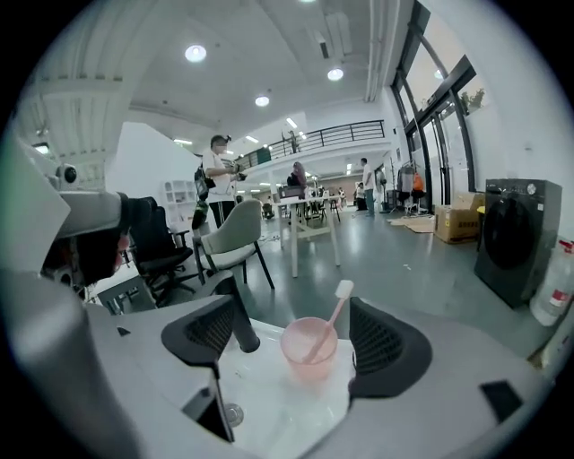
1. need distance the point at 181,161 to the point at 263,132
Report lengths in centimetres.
About 456.3 centimetres, straight-line.
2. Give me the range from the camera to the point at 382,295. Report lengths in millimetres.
I'd say 913 millimetres.
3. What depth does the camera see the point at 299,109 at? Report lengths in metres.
4.968 metres, roughly.
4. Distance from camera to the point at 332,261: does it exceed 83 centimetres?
Yes
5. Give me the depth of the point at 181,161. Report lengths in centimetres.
I'd estimate 323.0 centimetres.
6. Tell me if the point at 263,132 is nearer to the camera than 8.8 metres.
Yes
